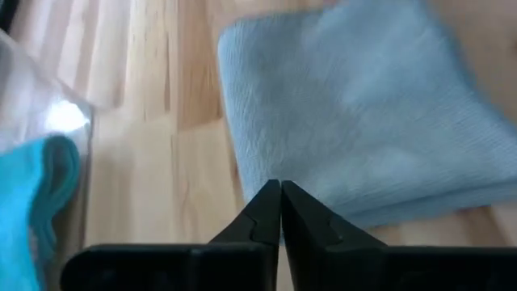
Operator: The teal towel at 40,166 lands on which side, left or right, if the image is flipped side-to-side?
Robot: Right.
Operator: With x increasing rightward, is the step dx from the teal towel at 40,166 to the image centre positive?
Robot: Yes.
